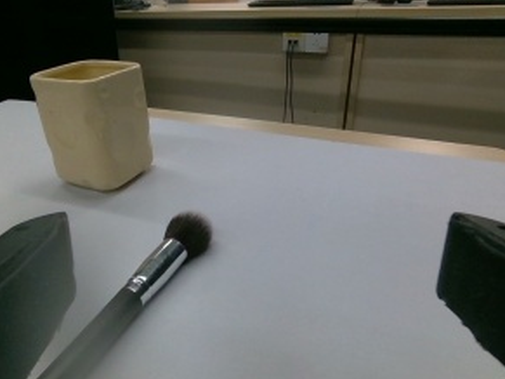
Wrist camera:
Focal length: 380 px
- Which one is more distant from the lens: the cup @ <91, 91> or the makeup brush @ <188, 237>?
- Depth comparison of the cup @ <91, 91> and the makeup brush @ <188, 237>: the farther is the cup.
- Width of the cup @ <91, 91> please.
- Edge to edge, the cup @ <91, 91> spans 0.097 m.
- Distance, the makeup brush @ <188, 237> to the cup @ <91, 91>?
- Taking depth into account, the makeup brush @ <188, 237> and the cup @ <91, 91> are 0.151 m apart.
